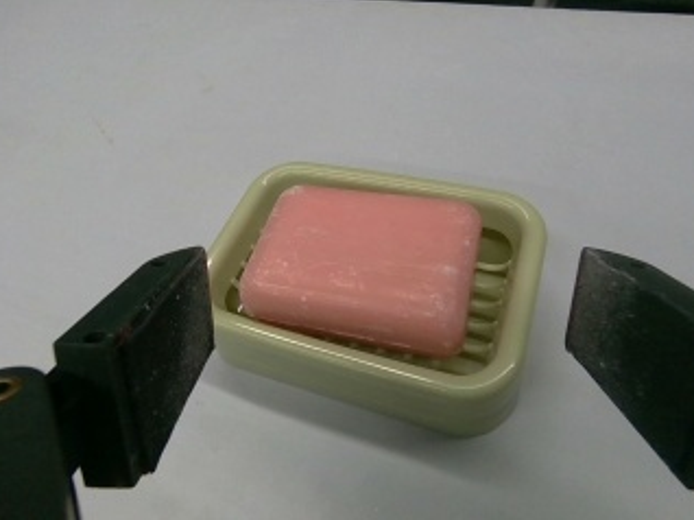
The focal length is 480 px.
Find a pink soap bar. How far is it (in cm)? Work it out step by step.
Location: (359, 274)
Edges: (257, 249), (470, 282)
Size in pixels = sqrt((470 - 257)^2 + (282 - 249)^2) = 216 px
Real size: about 7.3 cm
Depth = focal length * real size / size in pixels = 480 * 7.3 / 216 = 16.2 cm
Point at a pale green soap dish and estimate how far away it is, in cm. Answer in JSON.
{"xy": [452, 394], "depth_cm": 14.1}
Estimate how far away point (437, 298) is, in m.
0.145
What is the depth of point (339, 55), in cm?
31.3
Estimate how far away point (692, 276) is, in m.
0.182
